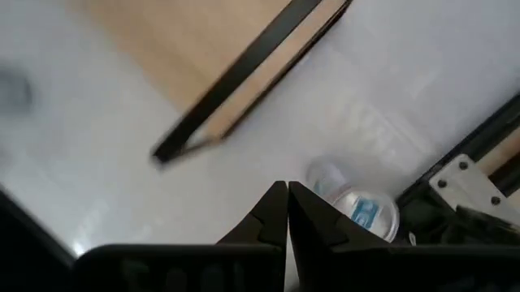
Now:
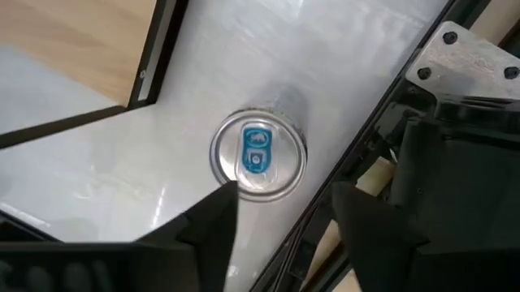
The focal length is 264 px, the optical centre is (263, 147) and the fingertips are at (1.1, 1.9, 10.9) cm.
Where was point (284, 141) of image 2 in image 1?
[383, 216]
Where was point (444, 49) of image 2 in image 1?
[458, 172]
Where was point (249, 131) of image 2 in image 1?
[362, 200]
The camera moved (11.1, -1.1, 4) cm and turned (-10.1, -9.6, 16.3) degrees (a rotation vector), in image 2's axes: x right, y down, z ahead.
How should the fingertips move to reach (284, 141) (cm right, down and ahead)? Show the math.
Same point in image 1: (383, 216)
Lens distortion: small
Corrected for the turn = (383, 216) rotated by (10.1, 9.6, -16.3) degrees = (447, 127)
Disparity in x = 447 - 284 = 163 px
Pixels from centre = 447 - 263 = 184 px
Depth = (focal length · move right - pixels from centre · move ahead) / disparity = (264 · 11.1 - 184 · 4) / 163 = (2930.4 - 736) / 163 = 2194.4 / 163 = 13.5 cm
Right of the camera = (x - centre x) · depth / focal length = (284 - 263) · 13.5 / 264 = 1.1 cm
Down from the camera = (y - centre y) · depth / focal length = (141 - 147) · 13.5 / 264 = -0.3 cm
Offset = (right, down, depth) - fingertips = (1.1, -0.3, 13.5) - (1.1, 1.9, 10.9) = (0.0, -2.2, 2.6) cm
Would closing now pinch that exact spot? no
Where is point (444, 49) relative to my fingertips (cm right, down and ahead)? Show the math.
Same point in image 1: (458, 172)
Lens distortion: small
Corrected for the turn = (458, 172) rotated by (10.1, 9.6, -16.3) degrees = (533, 53)
Disparity in x = 533 - 444 = 89 px
Pixels from centre = 533 - 263 = 270 px
Depth = (focal length · move right - pixels from centre · move ahead) / disparity = (264 · 11.1 - 270 · 4) / 89 = (2930.4 - 1080) / 89 = 1850.4 / 89 = 20.8 cm
Right of the camera ≈ 14.5 cm
Down from the camera ≈ -7.8 cm
Offset = (right, down, depth) - fingertips = (14.5, -7.8, 20.8) - (1.1, 1.9, 10.9) = (13.4, -9.7, 9.9) cm
Would closing now pinch that exact spot? no
